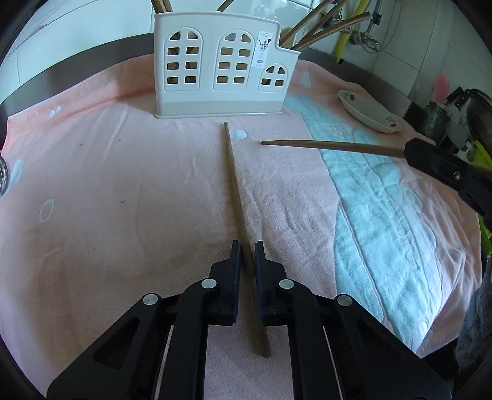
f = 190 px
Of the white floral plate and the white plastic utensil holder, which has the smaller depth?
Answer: The white plastic utensil holder
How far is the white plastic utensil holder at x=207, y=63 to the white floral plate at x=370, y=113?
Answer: Around 428mm
